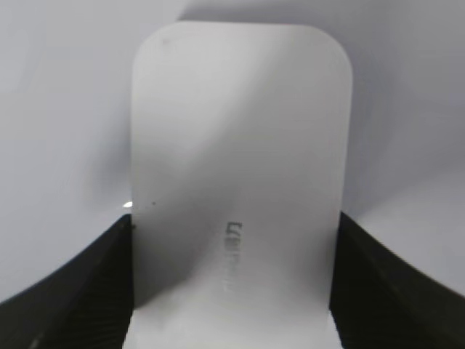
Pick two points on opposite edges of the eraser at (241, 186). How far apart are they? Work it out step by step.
True span ≈ 6.0 cm
Edges: (132, 184), (342, 189)
Span in the image = √((342 − 132)² + (189 − 184)²) = 210 px
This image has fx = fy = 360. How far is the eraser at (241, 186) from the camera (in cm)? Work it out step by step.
Depth = focal length × true span / span in the image = 360 × 6.0 / 210 = 10.3 cm
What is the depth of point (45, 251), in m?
0.162
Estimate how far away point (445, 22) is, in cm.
12.8
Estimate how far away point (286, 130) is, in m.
0.097
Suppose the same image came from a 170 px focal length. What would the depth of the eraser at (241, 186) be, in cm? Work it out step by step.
Depth = focal length × true span / span in the image = 170 × 6.0 / 210 = 4.9 cm
